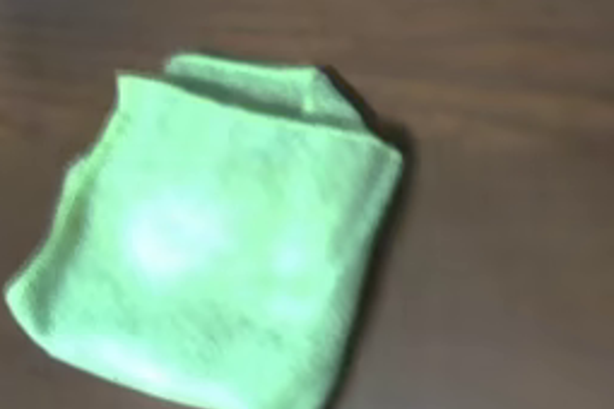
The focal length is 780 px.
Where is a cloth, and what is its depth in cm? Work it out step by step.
Location: (184, 289)
Edges: (150, 394), (263, 66)
Span in the image = √((263 − 150)² + (394 − 66)²) = 347 px
Physical span ≈ 16.6 cm
Depth = focal length × physical span ÷ span in the image = 780 × 16.6 ÷ 347 = 37.3 cm
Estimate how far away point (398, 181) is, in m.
0.355
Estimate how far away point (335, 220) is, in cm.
32.5
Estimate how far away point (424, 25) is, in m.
0.373
